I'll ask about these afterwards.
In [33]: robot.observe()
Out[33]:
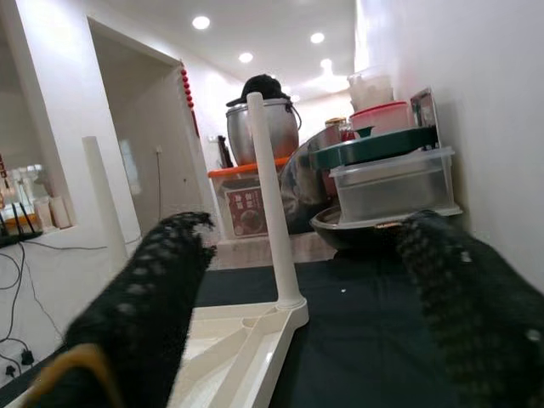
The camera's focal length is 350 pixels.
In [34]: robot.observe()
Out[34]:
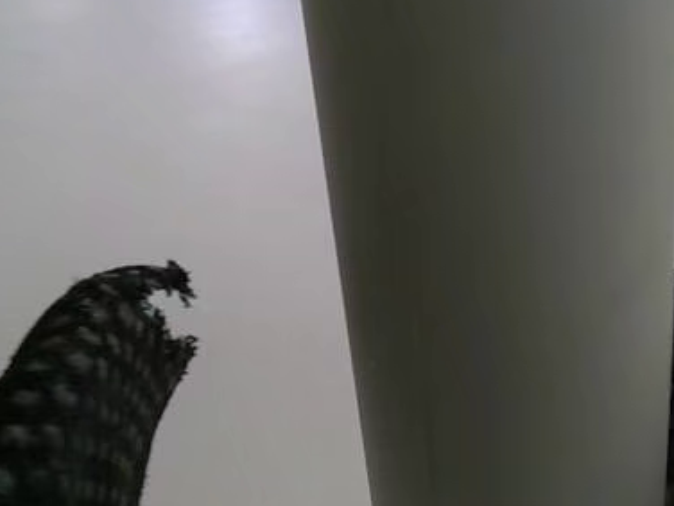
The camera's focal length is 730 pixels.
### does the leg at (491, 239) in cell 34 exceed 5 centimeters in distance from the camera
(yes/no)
Yes.

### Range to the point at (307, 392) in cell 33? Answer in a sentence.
In camera coordinates, the point at (307, 392) in cell 33 has a depth of 43.3 centimeters.

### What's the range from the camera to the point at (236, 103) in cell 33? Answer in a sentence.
Measured from the camera, the point at (236, 103) in cell 33 is 136.8 centimeters away.

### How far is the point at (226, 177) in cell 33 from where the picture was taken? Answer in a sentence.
The camera's distance to the point at (226, 177) in cell 33 comes out to 134.7 centimeters.

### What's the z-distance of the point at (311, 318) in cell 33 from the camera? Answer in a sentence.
The point at (311, 318) in cell 33 has a depth from the camera of 61.2 centimeters.

